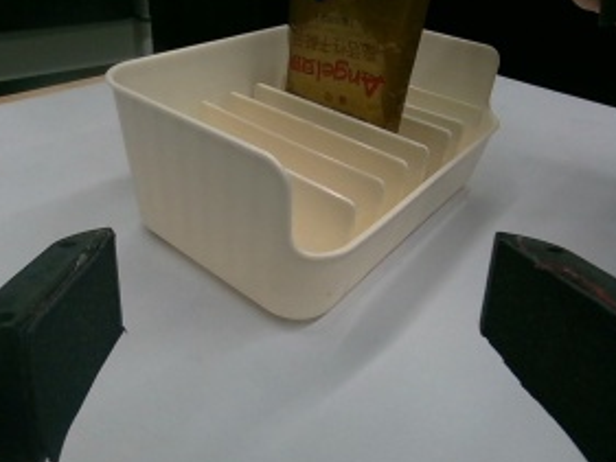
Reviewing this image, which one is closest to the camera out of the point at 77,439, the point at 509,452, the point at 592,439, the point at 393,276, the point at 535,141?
the point at 592,439

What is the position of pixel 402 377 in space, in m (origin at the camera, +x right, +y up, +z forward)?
(0.041, -0.066, 0.219)

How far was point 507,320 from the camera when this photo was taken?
9.5 cm

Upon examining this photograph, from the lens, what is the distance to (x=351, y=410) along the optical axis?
20.1cm

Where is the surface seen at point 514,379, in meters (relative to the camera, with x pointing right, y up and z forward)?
(0.094, -0.069, 0.230)

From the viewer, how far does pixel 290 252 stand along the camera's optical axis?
20.0 cm

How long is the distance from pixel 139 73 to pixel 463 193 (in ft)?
0.786

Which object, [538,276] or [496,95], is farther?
[496,95]

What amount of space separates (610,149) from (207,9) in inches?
64.85

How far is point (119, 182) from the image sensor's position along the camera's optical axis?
315 mm

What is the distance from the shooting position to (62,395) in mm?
71

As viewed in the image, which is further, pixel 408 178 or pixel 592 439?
pixel 408 178

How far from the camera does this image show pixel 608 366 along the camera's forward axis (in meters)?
0.074

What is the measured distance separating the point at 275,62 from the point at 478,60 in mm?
138

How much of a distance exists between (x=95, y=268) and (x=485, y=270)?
0.252 meters

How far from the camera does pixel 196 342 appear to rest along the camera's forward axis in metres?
0.217

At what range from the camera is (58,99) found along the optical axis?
0.409 meters
